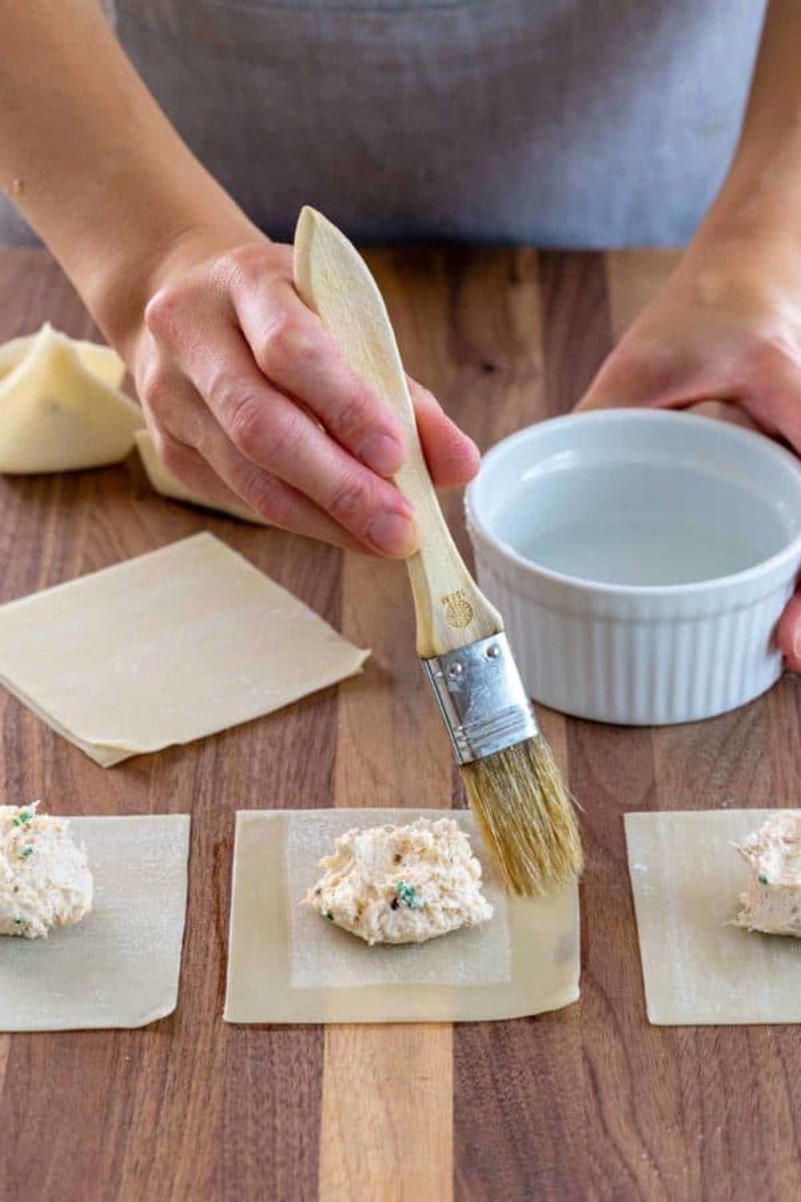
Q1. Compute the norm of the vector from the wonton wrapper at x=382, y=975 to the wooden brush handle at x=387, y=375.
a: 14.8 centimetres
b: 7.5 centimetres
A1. a

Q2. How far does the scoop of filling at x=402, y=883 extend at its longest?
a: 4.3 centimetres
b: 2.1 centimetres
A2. a

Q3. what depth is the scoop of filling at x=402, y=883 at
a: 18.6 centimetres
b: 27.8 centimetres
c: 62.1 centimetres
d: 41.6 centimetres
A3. c

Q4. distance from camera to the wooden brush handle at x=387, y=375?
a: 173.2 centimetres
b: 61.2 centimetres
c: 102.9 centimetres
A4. b

